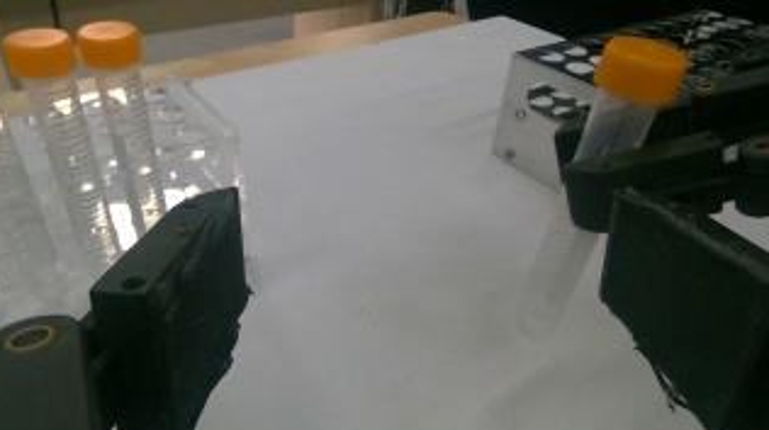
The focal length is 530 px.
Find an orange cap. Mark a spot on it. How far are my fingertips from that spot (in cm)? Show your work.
Where the fingertips would meet: pixel (416, 223), depth ≈ 11.2 cm
Orange cap: pixel (643, 64), depth ≈ 13.3 cm
Ahead = object depth - fingertip depth = 13.3 - 11.2 = 2.1 cm
Right of the fingertips ≈ 5.9 cm
Down from the fingertips ≈ -4.0 cm
Distance = √(ahead² + right² + down²) = √(2.1² + 5.9² + (-4.0)²) = 7.4 cm
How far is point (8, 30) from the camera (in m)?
1.31
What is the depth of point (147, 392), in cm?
6.8
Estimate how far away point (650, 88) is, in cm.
13.5
